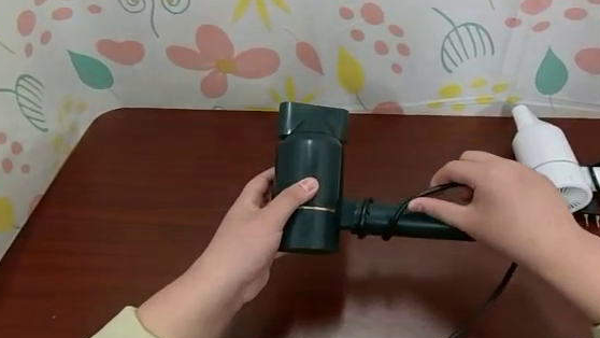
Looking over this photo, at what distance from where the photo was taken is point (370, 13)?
61.4 cm

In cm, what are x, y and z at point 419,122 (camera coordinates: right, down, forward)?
(19.0, -8.2, 79.9)

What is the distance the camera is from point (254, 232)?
42.5cm

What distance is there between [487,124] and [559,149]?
0.524 feet

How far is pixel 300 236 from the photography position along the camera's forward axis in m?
0.45

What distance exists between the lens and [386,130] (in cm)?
83.0

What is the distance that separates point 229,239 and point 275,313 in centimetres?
16.9

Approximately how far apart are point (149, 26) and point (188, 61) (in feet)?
0.24

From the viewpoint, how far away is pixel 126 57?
0.74 meters

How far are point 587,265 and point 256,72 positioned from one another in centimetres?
51.1

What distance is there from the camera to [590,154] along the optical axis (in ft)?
2.36

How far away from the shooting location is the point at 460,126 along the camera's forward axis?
762 mm

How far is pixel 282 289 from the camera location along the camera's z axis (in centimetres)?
57.3

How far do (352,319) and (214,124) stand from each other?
1.682 ft

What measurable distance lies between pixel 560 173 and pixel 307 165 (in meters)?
0.30

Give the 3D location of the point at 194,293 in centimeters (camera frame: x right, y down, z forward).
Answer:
(-8.0, 10.6, 40.6)

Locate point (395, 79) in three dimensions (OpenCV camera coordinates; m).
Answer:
(0.133, -0.138, 0.696)

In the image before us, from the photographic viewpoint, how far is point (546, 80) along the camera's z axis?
0.66 metres
